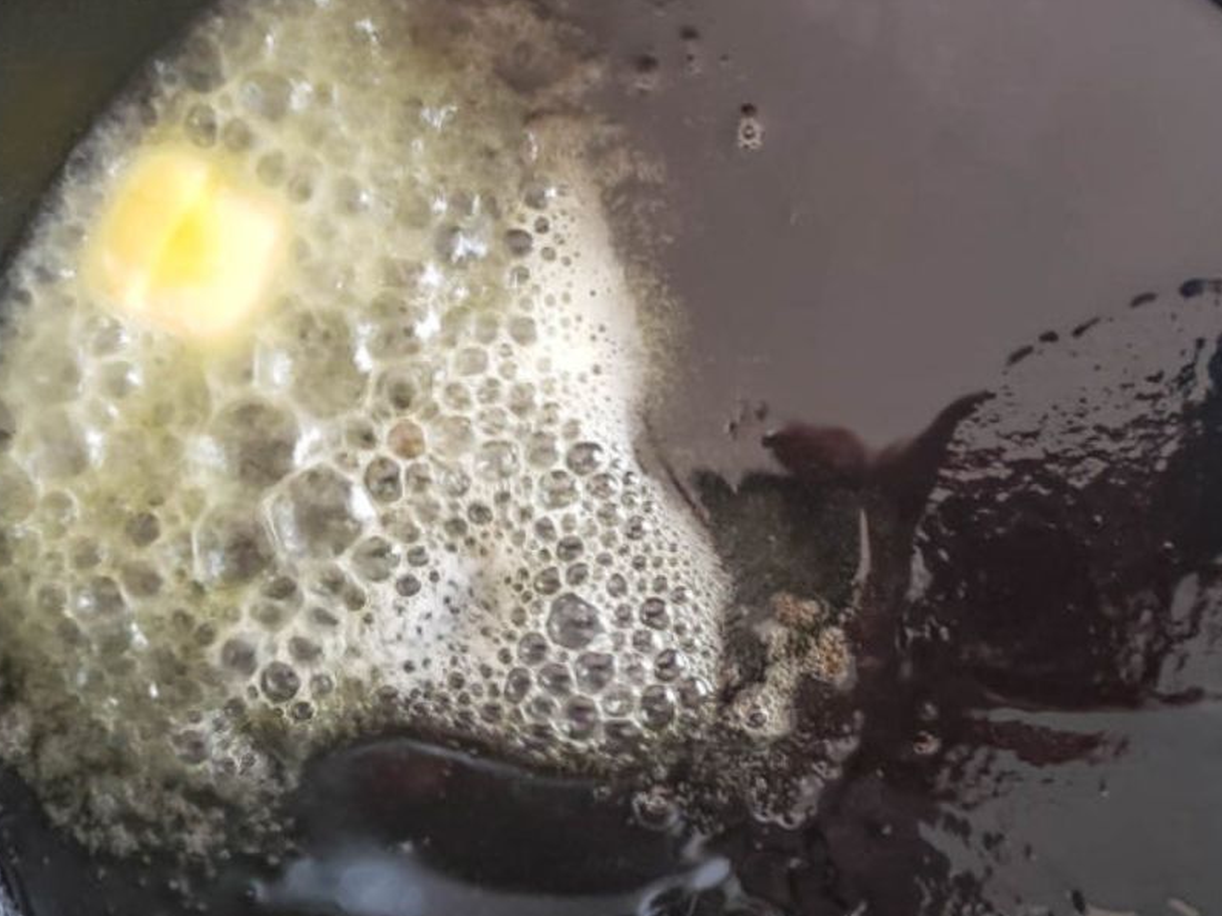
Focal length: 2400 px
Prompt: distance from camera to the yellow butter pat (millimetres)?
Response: 333 mm

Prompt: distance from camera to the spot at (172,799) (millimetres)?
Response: 328 mm

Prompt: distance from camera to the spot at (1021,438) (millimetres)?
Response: 331 mm

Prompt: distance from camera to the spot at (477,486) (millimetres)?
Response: 328 mm

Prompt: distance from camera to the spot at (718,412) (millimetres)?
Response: 330 mm

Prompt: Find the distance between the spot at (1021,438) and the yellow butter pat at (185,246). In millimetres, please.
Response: 119 mm

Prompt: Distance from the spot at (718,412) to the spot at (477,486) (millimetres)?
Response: 35 mm

